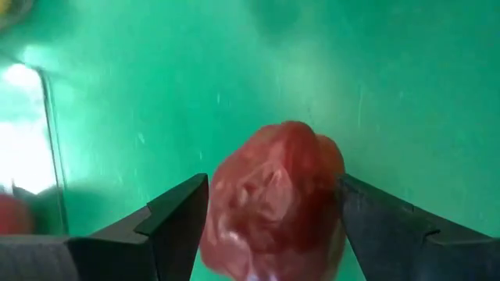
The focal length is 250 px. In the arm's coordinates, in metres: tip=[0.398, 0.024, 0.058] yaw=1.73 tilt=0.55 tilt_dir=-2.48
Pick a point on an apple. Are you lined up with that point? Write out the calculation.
Apple: pixel (273, 211)
Going straight down, the gripper lands at: (275, 186)
Gap right in the image ≈ 0.000 m
Gap up in the image ≈ -0.009 m
Image right, in the arm's axes = (cos(yaw), sin(yaw)) = (cos(1.73), sin(1.73)) = (-0.159, 0.987)
Image up, in the arm's axes = (-sin(yaw), cos(yaw)) = (-0.987, -0.159)
Move = gap right × image right + gap up × image up = 0.000 × (-0.159, 0.987) + (-0.009) × (-0.987, -0.159) = (0.009, 0.001) m
New position = tip + move = (0.398, 0.024) + (0.009, 0.001) = (0.407, 0.025) m
Length of the move = √(0.009² + 0.001²) = 0.009 m
Lined up (within 0.02 m)? 0.009 < 0.02, so yes
